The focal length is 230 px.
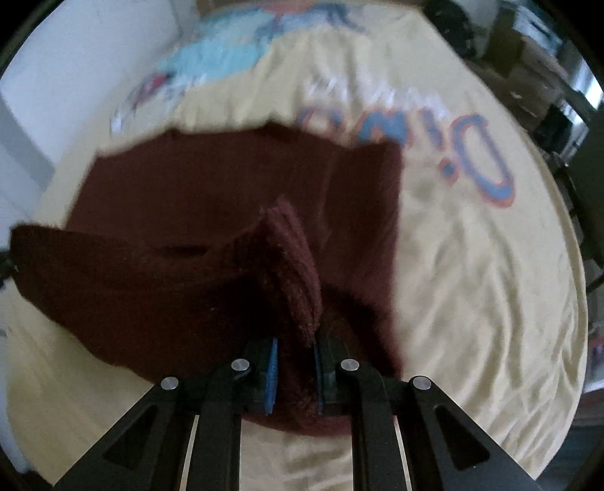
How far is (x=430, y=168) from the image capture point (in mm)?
242

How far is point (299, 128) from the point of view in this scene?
0.841ft

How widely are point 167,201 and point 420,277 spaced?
0.284 m

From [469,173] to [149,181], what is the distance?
435 millimetres

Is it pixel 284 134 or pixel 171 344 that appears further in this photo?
pixel 284 134

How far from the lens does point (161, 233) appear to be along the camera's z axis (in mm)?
221

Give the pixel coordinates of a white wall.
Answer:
[57, 76]

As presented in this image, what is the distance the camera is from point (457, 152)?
0.254 m

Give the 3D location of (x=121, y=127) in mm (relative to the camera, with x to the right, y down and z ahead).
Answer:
(-431, -320, 381)

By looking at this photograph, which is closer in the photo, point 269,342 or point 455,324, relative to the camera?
point 269,342

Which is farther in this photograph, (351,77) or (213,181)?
(351,77)

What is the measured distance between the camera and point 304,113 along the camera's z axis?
0.980 feet

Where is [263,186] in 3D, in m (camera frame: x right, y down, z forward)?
(-0.034, -0.072, 0.227)

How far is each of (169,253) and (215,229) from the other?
0.055 m

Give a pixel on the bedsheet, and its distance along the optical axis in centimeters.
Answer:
[472,264], 19.3 centimeters

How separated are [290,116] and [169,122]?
0.240 metres

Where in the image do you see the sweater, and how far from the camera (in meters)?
(189,212), 0.227 meters

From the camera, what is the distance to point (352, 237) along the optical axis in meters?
0.195

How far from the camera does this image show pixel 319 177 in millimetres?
221

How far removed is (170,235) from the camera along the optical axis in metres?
0.219
